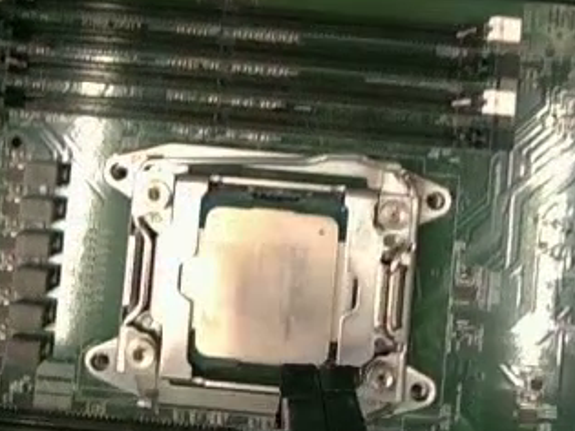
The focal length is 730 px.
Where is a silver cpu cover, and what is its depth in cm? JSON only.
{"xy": [269, 262], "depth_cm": 20.6}
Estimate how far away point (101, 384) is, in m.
0.212
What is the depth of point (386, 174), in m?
0.212
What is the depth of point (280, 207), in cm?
21.0
